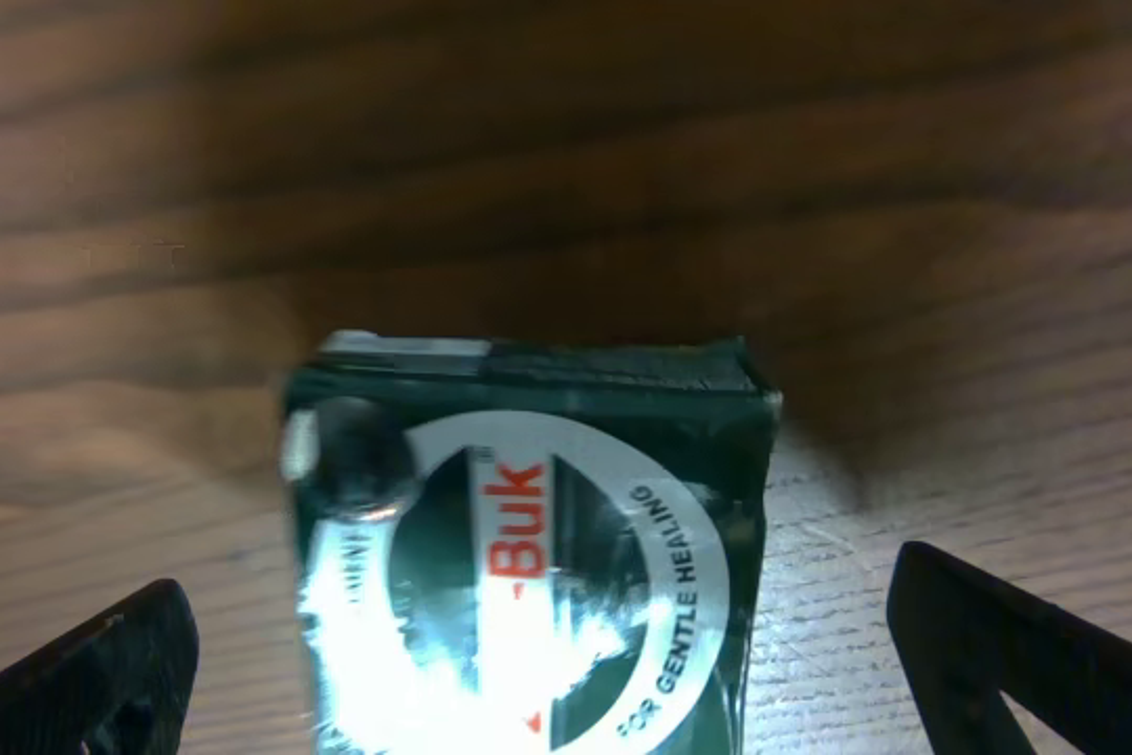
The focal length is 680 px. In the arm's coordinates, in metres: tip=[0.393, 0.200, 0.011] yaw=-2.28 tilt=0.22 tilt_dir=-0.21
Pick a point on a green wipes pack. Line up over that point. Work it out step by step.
Green wipes pack: at (525, 481)
Going straight down, the gripper lands at: (520, 624)
Error right in the picture ≈ 0.001 m
Error up in the picture ≈ 0.025 m
Picture right, in the arm's axes = (cos(yaw), sin(yaw)) = (cos(-2.28), sin(-2.28)) = (-0.651, -0.759)
Picture up, in the arm's axes = (-sin(yaw), cos(yaw)) = (0.759, -0.651)
Move = error right × picture right + error up × picture up = 0.001 × (-0.651, -0.759) + 0.025 × (0.759, -0.651) = (0.018, -0.017) m
Target = tip + move = (0.393, 0.200) + (0.018, -0.017) = (0.411, 0.183) m
Length of the move = √(0.018² + (-0.017)²) = 0.025 m
Lined up to begin with (within 0.02 m)? 0.025 ≥ 0.02, so no
